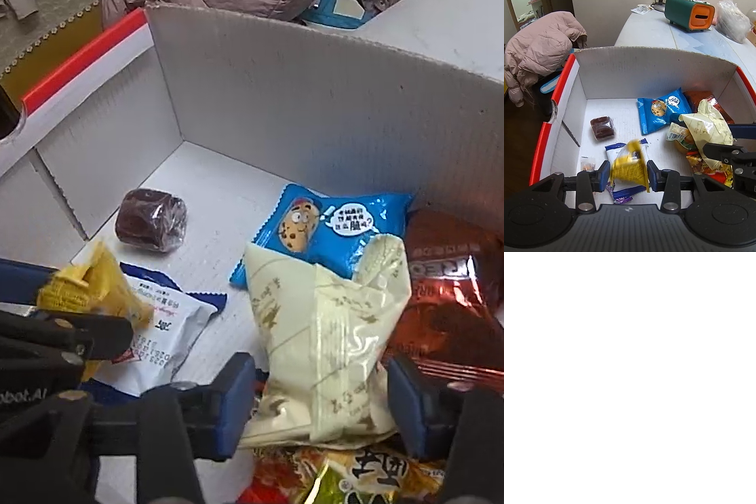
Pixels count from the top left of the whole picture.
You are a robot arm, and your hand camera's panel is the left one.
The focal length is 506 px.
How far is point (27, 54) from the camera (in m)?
1.315
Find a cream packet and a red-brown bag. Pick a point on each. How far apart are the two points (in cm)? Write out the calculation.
Cream packet: at (325, 328), depth ~ 15.5 cm
Red-brown bag: at (456, 301), depth ~ 18.6 cm
Offset in the image plane ~ 5.0 cm
Depth offset = 18.6 - 15.5 = 3.1 cm
Distance = sqrt(offset in the image plane**2 + depth offset**2) = sqrt(5.0**2 + 3.1**2) = 5.9 cm
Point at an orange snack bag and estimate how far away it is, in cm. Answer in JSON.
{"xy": [352, 477], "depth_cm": 14.9}
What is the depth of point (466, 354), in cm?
18.2
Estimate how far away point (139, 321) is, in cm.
22.3
